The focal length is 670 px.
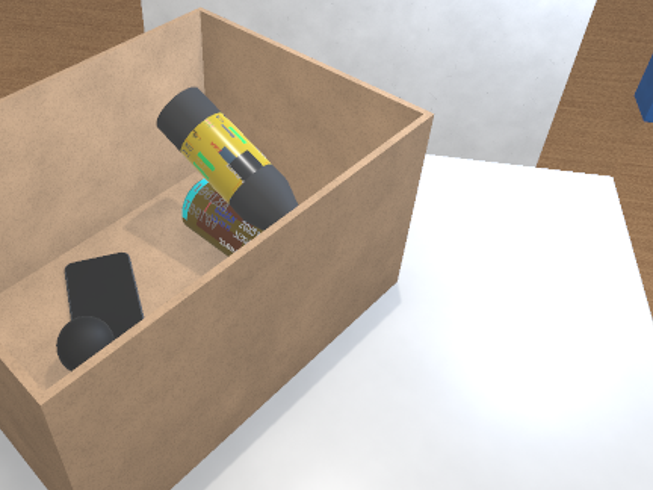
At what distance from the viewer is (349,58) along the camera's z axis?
1.221 metres

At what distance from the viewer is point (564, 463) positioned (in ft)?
2.061

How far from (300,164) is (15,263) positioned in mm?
329

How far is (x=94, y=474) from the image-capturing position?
45.7 centimetres

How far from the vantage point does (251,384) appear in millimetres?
590

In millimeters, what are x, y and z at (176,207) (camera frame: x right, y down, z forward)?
(-184, -45, 805)

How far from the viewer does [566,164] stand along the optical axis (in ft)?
7.463

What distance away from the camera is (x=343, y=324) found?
0.694 meters

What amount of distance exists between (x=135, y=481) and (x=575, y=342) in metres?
0.449

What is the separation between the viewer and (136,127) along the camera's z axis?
2.388 feet

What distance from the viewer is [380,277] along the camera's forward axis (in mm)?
706

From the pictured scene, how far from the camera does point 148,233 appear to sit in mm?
771

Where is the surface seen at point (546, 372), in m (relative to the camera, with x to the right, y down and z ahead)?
(0.205, 0.120, 0.692)

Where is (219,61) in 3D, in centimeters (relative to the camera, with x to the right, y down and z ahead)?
(-11.9, -20.7, 73.9)

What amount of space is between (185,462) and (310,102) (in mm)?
361
